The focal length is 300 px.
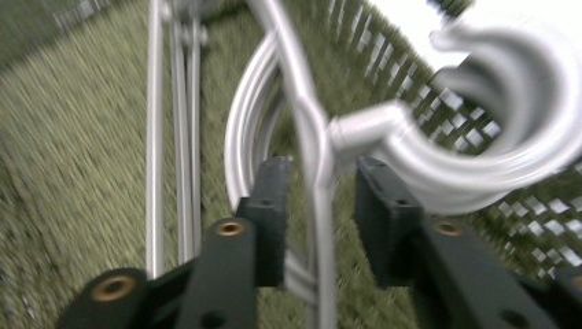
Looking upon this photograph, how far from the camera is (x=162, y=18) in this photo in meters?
0.232

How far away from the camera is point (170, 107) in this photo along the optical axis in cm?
22.2

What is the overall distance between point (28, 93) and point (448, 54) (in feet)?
0.959

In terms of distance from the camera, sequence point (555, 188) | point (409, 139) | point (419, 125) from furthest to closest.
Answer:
point (419, 125)
point (555, 188)
point (409, 139)

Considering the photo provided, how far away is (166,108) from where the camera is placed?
0.730ft

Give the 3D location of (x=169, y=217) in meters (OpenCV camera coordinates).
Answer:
(-0.084, 0.037, 0.207)

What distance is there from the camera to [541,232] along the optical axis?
156 mm

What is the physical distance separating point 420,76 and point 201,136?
0.492ft

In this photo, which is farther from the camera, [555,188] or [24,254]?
[24,254]

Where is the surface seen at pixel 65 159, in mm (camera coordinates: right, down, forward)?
(-165, -3, 217)

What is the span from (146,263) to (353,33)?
0.675 ft

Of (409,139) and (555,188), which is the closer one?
(409,139)

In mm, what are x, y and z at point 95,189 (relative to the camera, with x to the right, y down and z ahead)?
(-140, 19, 212)

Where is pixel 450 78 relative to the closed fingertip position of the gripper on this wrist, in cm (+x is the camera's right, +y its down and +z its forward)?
(6.8, -4.8, 3.2)

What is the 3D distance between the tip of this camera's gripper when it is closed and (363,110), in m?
0.122

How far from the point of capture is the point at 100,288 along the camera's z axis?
57 mm

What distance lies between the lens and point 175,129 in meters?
0.216

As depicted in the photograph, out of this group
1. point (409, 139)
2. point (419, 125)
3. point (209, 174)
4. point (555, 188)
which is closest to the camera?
point (409, 139)

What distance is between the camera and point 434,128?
0.580 feet

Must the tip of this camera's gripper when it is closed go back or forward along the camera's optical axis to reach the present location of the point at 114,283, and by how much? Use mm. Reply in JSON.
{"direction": "back", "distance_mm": 54}

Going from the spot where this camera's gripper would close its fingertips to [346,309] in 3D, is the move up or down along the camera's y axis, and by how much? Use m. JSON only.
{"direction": "down", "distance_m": 0.088}

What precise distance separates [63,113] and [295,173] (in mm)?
183

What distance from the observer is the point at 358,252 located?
7.86 inches

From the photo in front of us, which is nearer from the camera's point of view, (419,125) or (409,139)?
(409,139)

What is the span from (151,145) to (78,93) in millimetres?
77

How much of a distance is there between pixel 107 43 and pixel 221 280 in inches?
9.95

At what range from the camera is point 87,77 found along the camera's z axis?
0.230 meters
